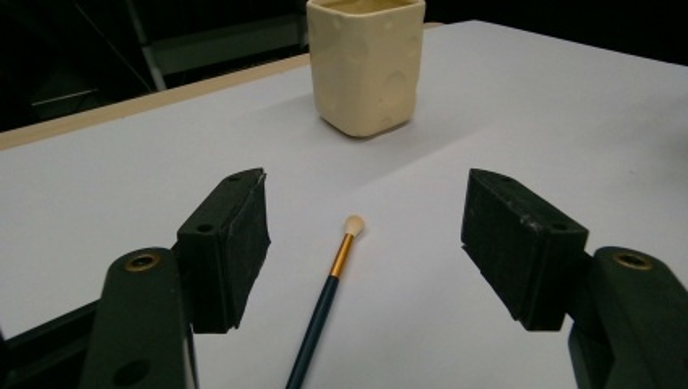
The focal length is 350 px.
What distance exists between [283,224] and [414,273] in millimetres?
98

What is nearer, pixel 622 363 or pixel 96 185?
pixel 622 363

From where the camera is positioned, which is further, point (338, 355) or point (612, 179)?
point (612, 179)

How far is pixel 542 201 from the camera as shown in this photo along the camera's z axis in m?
0.085

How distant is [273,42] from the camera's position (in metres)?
1.722

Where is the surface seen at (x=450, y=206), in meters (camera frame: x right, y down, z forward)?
(0.078, 0.009, 0.260)

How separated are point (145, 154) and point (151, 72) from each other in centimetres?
141.3

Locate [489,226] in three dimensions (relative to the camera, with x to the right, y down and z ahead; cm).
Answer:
(3.8, 0.8, 9.2)

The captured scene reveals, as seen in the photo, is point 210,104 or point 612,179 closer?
point 612,179

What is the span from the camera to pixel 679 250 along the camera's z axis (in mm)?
221

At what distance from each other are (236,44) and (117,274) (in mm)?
1792

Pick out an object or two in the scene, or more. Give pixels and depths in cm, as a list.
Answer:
- paintbrush (328,295): 19.9 cm

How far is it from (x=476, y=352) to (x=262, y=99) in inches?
13.62

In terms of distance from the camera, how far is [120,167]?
0.314m

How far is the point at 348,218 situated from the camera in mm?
245

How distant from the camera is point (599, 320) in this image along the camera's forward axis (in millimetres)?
66

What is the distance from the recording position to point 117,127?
37.5cm

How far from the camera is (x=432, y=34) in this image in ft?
1.900
